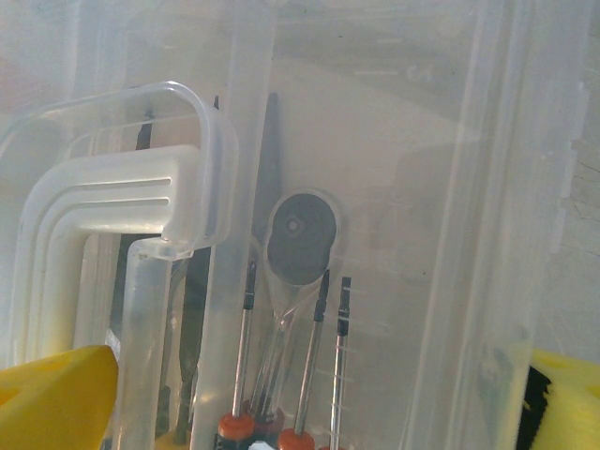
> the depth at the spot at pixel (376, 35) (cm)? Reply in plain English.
About 17.7cm from the camera.
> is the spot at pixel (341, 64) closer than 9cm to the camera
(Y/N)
N.
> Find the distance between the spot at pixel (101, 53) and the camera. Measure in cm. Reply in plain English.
Estimated at 24.4cm.
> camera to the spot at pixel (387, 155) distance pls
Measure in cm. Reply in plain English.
It's roughly 17.6cm from the lens.
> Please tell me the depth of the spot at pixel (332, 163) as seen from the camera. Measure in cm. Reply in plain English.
Roughly 18.5cm from the viewpoint.
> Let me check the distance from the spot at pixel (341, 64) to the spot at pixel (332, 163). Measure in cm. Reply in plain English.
About 5.0cm apart.
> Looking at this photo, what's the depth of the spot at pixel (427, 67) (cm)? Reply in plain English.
Close to 16.9cm.
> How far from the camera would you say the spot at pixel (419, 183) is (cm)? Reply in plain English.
The depth is 17.2cm.
